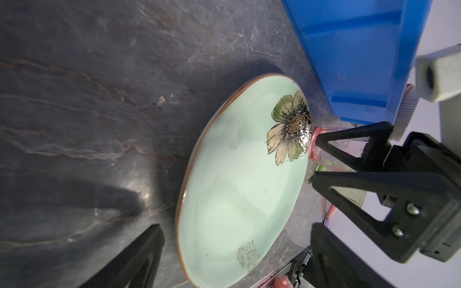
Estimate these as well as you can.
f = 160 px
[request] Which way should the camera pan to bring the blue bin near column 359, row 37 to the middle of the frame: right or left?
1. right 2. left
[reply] 1
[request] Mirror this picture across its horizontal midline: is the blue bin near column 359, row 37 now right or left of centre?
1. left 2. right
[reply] 2
